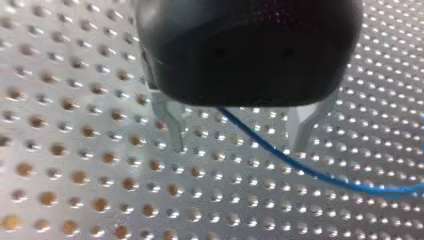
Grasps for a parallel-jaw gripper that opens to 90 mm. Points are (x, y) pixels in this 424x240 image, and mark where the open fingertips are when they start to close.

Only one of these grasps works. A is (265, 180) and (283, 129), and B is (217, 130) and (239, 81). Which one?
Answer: A

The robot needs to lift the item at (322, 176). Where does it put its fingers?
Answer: [[269, 189], [288, 127]]

